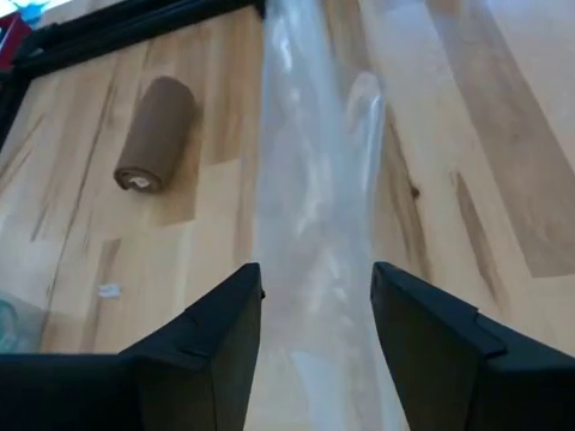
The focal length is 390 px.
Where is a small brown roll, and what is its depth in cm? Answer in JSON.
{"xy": [152, 149], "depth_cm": 32.5}
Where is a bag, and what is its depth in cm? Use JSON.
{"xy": [314, 180], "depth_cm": 29.6}
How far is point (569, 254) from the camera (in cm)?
21.8
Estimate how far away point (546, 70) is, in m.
0.283
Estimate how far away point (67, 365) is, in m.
0.036
